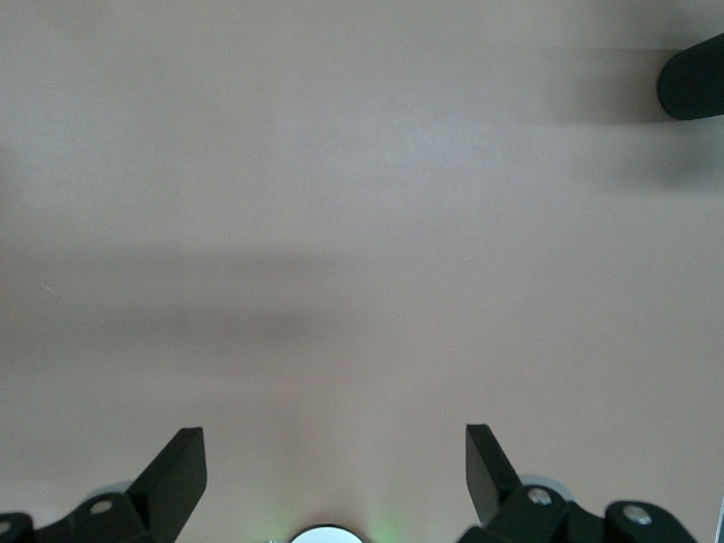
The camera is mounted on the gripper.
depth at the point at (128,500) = 0.110 m
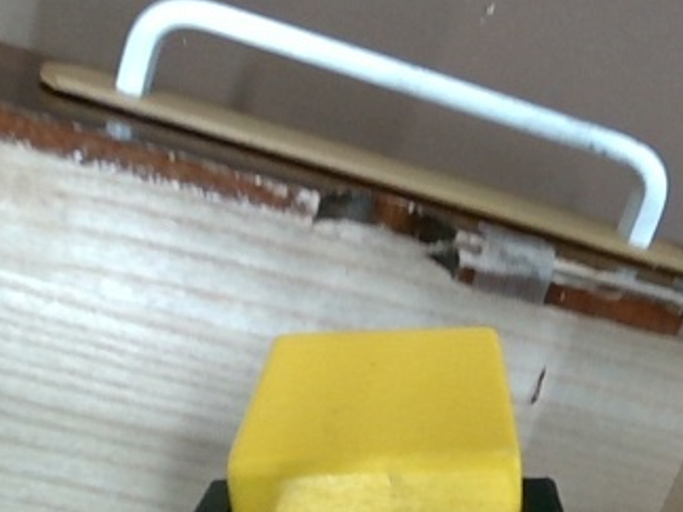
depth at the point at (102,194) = 0.273 m
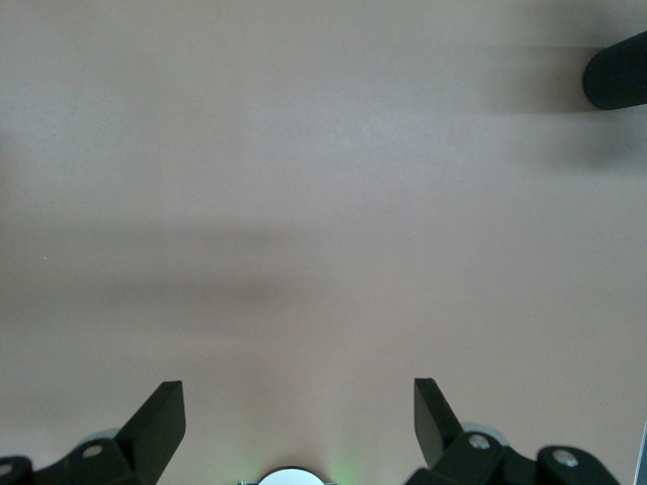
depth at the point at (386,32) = 0.597 m
